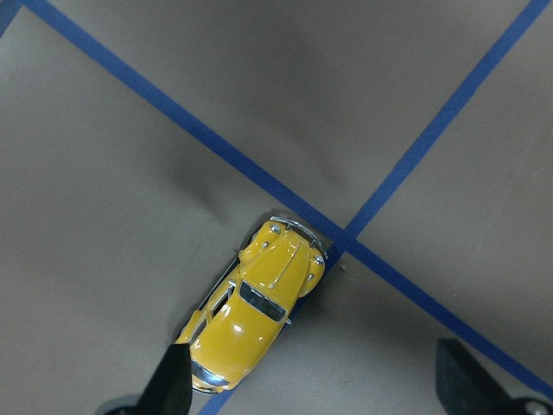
If the blue tape grid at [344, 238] and the car were accidentally swapped, on which side of the blue tape grid would the car then be, right or left? right
If your gaze crosses the photo side to side and lands on the car later than the blue tape grid, which edge is it heading toward, left or right? left
Using top-left origin pixel coordinates, which of the car or the blue tape grid has the minimum vertical coordinate? the blue tape grid
